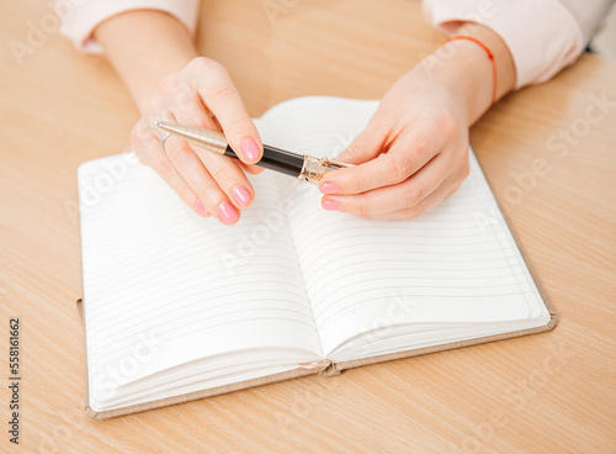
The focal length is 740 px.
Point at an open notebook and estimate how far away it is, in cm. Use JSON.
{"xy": [285, 275], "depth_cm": 46.9}
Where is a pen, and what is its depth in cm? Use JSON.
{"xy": [267, 160], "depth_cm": 45.8}
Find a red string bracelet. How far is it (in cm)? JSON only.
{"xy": [489, 57], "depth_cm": 56.5}
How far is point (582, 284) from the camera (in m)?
0.487
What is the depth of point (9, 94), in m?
0.591
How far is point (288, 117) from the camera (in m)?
0.545
